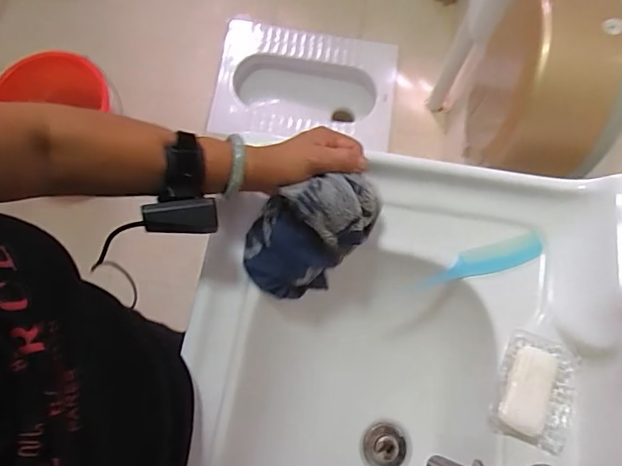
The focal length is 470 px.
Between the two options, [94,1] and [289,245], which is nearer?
[289,245]

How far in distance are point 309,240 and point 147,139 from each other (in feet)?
0.682

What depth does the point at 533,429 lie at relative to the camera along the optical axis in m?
0.502

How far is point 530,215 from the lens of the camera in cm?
57.6

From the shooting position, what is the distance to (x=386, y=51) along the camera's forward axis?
1.526 metres

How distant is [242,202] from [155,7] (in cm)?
143.6

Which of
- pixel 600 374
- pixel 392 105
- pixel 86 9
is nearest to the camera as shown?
pixel 600 374

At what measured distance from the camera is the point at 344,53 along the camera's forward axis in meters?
1.558

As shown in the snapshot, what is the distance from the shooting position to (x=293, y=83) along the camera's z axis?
162.0 cm

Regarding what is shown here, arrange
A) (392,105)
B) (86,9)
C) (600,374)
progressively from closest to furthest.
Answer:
(600,374)
(392,105)
(86,9)

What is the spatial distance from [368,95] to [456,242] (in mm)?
1108

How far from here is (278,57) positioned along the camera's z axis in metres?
1.595

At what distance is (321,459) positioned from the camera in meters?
0.664

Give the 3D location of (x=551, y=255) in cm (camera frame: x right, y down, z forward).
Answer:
(29.2, 2.7, 57.2)

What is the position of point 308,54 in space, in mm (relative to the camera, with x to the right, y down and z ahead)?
(-9, -596, 1573)

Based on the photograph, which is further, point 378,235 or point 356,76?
point 356,76

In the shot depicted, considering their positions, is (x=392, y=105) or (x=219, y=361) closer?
(x=219, y=361)

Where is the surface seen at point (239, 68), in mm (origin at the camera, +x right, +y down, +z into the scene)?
(-244, -567, 1626)

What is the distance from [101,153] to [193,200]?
92mm

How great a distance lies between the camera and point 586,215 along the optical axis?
0.552 meters

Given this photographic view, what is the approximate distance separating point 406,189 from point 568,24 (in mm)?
299

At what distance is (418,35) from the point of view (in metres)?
1.770

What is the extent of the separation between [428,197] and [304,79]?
3.776 feet
